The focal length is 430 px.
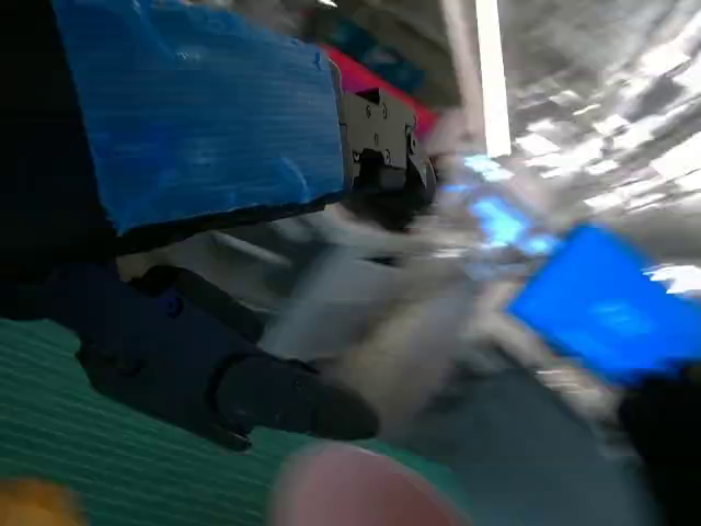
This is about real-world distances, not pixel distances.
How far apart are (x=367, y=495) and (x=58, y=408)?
23.5 cm

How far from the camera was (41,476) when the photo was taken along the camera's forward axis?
0.857 ft

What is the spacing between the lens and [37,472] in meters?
0.262

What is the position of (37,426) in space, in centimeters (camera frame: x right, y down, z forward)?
(-20.9, 10.8, 28.5)

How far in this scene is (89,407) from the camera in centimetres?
32.1

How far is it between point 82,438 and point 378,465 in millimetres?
214

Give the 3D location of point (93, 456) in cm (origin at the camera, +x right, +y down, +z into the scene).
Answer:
(-17.5, 13.1, 29.2)

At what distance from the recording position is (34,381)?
31.1cm

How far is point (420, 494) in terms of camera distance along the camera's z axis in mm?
345

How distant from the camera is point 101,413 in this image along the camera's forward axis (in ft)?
1.059

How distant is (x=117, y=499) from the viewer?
0.278m

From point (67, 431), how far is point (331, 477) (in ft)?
0.611

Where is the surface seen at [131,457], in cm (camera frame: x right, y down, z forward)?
(-15.8, 13.9, 30.9)

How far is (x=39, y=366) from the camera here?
1.060 ft

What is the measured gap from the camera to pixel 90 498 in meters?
0.269
